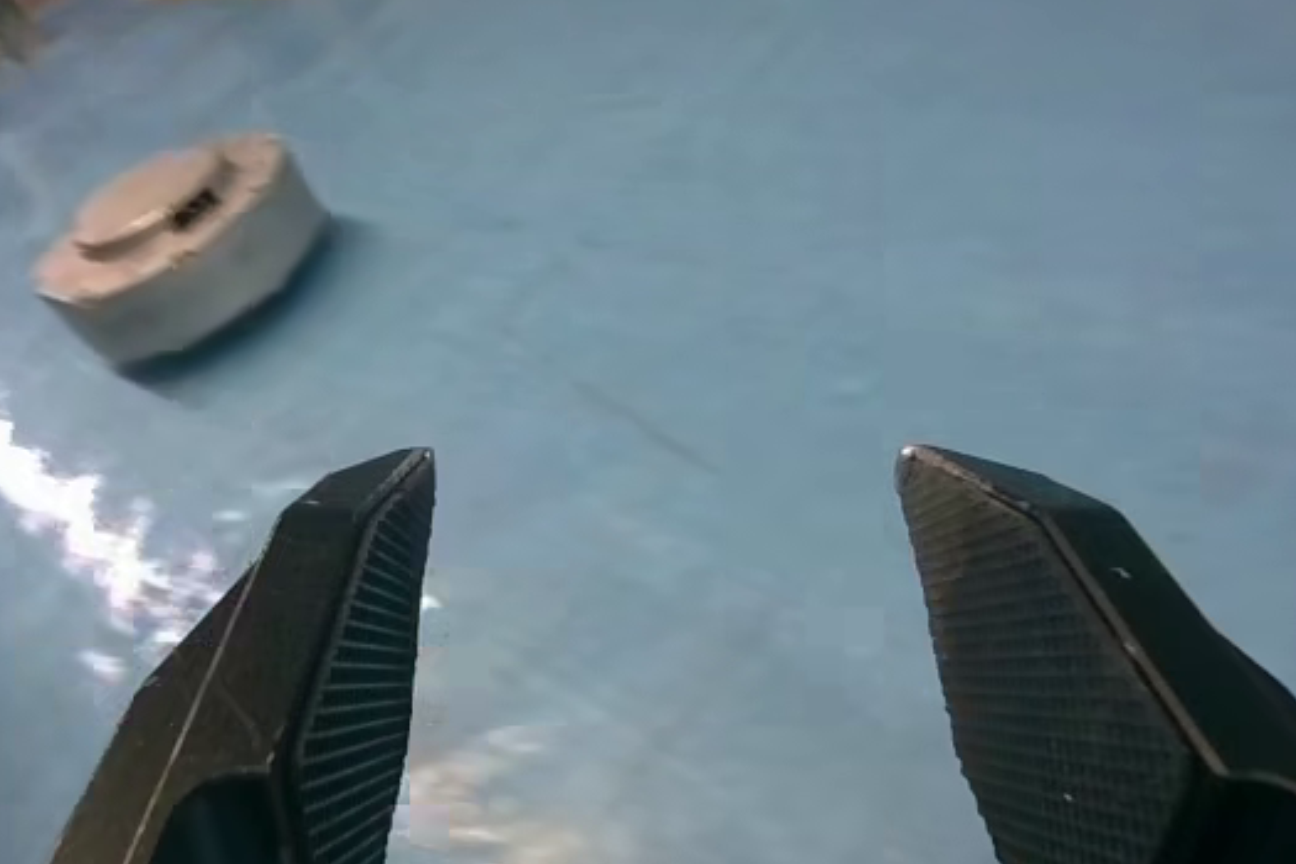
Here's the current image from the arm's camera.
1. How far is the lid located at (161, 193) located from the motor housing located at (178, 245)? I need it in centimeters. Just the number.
2.9
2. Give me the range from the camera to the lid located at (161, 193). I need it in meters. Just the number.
0.324
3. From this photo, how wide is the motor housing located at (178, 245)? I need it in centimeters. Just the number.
9.2
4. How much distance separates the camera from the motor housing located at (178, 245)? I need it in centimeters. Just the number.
30.6
